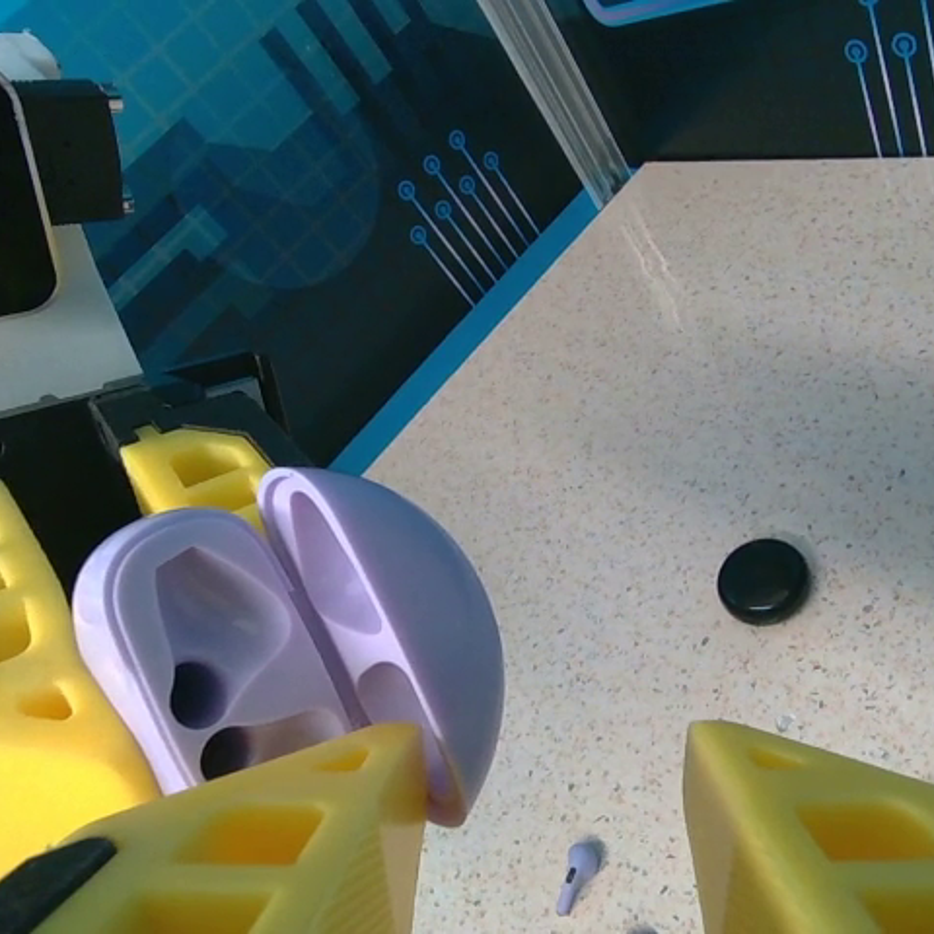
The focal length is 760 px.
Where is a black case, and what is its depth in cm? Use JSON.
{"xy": [765, 580], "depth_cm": 39.7}
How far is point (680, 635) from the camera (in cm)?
42.4
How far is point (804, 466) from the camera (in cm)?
45.2
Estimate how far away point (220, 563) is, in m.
0.088
